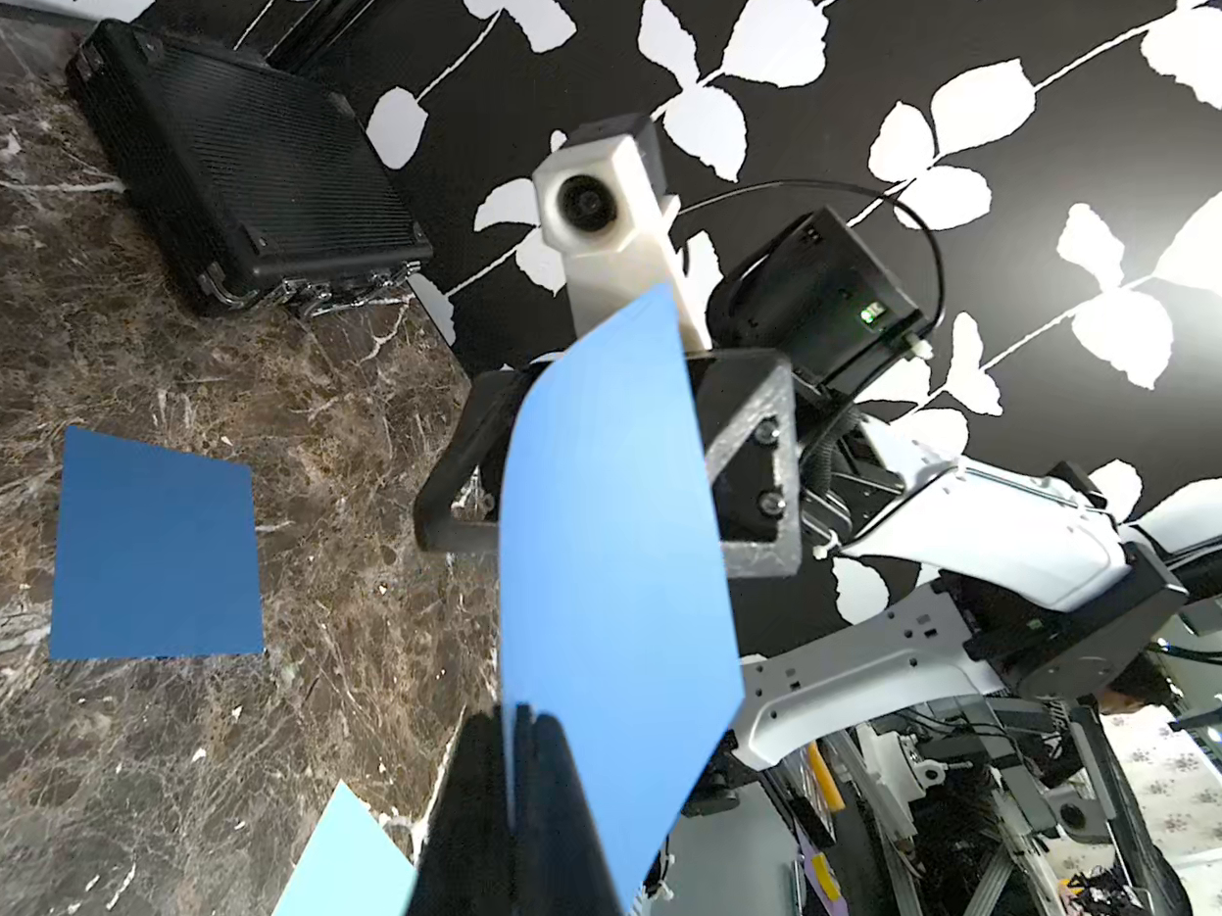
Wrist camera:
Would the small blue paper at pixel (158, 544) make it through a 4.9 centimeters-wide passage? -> no
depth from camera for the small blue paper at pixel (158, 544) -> Roughly 14.9 inches from the viewpoint.
